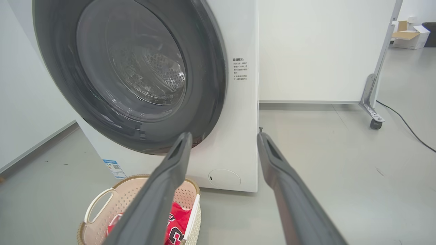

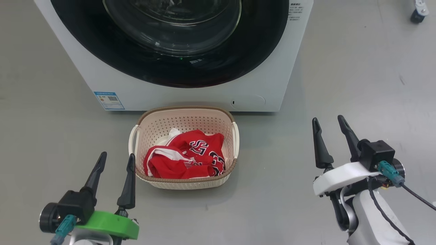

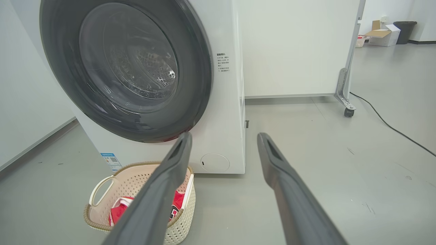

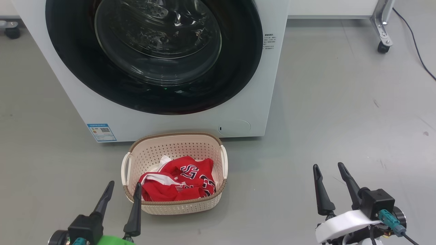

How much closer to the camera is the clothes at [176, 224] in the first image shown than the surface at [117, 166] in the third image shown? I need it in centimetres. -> 24.1 cm
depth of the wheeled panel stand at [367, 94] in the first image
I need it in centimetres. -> 83.9 cm
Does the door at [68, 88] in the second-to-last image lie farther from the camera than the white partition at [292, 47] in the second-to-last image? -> no
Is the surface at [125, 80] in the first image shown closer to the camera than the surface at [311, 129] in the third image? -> yes
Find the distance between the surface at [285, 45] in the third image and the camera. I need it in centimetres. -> 88.5 cm
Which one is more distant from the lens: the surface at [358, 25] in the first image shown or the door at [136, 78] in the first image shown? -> the surface at [358, 25] in the first image shown
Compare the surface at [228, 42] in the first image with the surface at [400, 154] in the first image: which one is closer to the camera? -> the surface at [228, 42] in the first image
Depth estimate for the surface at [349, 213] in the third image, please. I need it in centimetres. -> 47.2 cm
